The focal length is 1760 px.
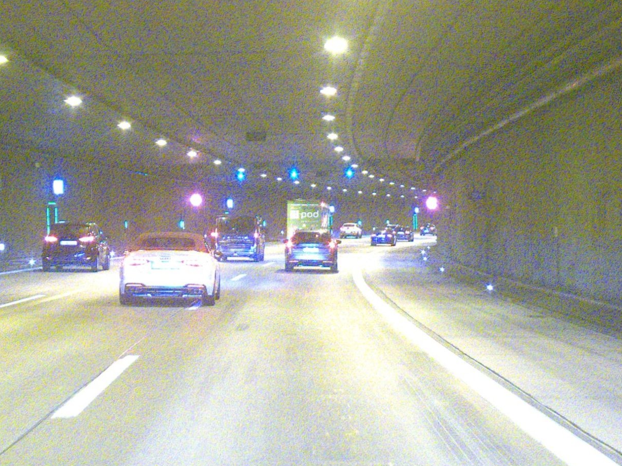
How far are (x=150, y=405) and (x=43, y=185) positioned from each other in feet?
173

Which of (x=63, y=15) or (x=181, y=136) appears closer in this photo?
(x=63, y=15)

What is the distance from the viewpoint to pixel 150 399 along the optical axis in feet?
50.0

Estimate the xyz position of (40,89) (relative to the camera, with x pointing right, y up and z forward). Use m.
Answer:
(-6.88, 3.63, 44.67)

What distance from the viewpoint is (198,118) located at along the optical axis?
190ft

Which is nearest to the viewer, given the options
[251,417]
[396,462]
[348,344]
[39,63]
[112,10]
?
[396,462]

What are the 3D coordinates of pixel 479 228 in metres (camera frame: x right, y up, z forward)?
(5.88, 0.16, 61.51)

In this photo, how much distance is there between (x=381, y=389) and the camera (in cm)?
1650

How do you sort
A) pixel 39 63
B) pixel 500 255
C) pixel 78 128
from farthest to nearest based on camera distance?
pixel 78 128
pixel 500 255
pixel 39 63

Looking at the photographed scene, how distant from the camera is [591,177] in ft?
112

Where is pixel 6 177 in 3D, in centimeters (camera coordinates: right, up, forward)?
(-1029, 186, 5931)

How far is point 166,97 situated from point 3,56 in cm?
1427

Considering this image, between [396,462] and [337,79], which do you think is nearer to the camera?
[396,462]

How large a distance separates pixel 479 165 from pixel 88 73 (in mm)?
22766

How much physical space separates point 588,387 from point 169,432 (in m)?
5.45

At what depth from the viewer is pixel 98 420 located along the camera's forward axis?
45.0 feet

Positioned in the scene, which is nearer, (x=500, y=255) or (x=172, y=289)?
(x=172, y=289)

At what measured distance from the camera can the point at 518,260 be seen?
4729cm

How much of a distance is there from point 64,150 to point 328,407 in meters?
55.9

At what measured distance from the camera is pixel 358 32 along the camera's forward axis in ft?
108

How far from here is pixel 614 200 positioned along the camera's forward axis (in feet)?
103

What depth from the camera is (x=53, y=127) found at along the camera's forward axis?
61368 millimetres

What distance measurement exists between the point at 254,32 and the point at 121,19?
3.25m
